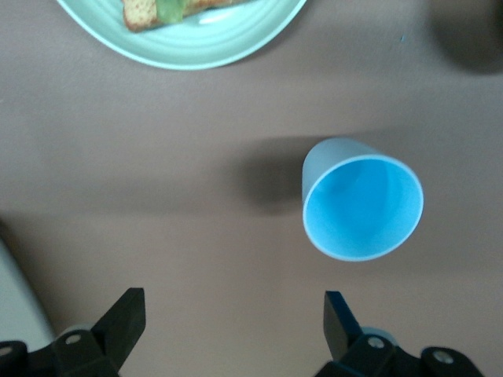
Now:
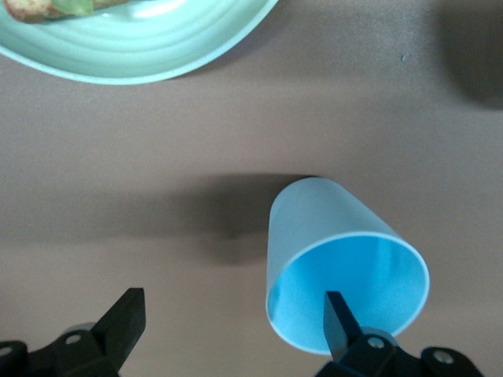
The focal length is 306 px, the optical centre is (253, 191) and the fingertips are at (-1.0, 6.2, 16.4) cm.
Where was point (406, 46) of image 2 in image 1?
[404, 28]
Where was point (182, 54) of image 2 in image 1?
[236, 46]
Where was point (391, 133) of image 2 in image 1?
[397, 99]
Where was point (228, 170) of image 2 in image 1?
[269, 134]
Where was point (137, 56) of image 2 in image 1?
[204, 50]
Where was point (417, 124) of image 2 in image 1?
[418, 91]
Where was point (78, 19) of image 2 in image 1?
[166, 27]
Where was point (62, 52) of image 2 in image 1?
[154, 50]
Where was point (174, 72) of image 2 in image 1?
[229, 59]
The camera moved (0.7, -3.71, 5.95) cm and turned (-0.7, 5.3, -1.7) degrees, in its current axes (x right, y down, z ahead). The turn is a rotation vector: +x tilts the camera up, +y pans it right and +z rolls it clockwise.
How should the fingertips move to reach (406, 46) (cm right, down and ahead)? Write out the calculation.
Same point in image 1: (404, 28)
Lens distortion: small
Without the rotation = (404, 28) rotated by (0.7, -5.3, 1.7) degrees = (376, 34)
Disparity in x = 376 - 406 = -30 px
Pixels from centre = 376 - 253 = 123 px
Depth = (focal length * move right - pixels from centre * move ahead) / disparity = (306 * 0.7 - 123 * 5.95) / (-30) = (214.2 - 731.85) / (-30) = -517.65 / (-30) = 17.3 cm
Right of the camera ≈ 8.8 cm
Down from the camera ≈ -8.3 cm
Offset = (right, down, depth) - fingertips = (8.8, -8.3, 17.3) - (-1.0, 6.2, 16.4) = (9.8, -14.5, 0.9) cm
Between the fingers? no
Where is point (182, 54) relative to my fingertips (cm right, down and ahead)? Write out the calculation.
Same point in image 1: (236, 46)
Lens distortion: small
Without the rotation = (236, 46) rotated by (0.7, -5.3, 1.7) degrees = (212, 39)
Disparity in x = 212 - 182 = 30 px
Pixels from centre = 212 - 253 = -41 px
Depth = (focal length * move right - pixels from centre * move ahead) / disparity = (306 * 0.7 - (-41) * 5.95) / 30 = (214.2 - (-243.95)) / 30 = 458.15 / 30 = 15.3 cm
Right of the camera = (x - centre x) * depth / focal length = (182 - 253) * 15.3 / 306 = -3.5 cm
Down from the camera = (y - centre y) * depth / focal length = (54 - 191) * 15.3 / 306 = -6.8 cm
Offset = (right, down, depth) - fingertips = (-3.5, -6.8, 15.3) - (-1.0, 6.2, 16.4) = (-2.5, -13.0, -1.1) cm
Between the fingers? no
